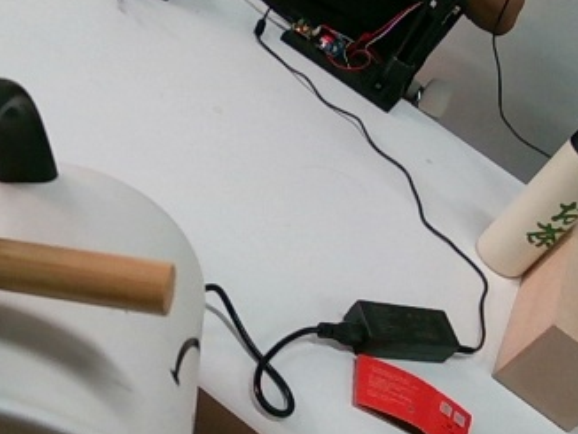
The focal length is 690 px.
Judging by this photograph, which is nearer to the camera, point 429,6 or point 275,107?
point 275,107

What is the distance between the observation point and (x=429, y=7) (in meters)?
1.01

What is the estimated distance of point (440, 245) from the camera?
2.753ft

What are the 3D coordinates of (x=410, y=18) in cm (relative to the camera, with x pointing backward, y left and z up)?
(-103.9, -17.5, 28.9)

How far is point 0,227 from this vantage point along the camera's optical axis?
0.465 ft

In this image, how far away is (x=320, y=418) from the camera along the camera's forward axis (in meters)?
0.56

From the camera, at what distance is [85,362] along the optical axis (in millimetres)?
124

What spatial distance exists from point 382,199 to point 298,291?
9.15 inches

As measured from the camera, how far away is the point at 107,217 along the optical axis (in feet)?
0.53

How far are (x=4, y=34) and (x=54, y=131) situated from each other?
0.539ft

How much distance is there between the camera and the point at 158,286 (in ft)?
0.36

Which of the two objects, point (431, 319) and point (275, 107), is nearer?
point (431, 319)

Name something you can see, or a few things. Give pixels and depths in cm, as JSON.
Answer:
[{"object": "peg", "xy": [59, 275], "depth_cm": 10.9}]

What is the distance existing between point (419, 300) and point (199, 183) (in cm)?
26.4

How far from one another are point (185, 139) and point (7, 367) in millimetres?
657

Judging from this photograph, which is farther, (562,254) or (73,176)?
(562,254)

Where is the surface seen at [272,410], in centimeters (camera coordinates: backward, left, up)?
(-53.9, 1.4, -15.4)

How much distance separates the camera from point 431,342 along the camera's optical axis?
65.8cm
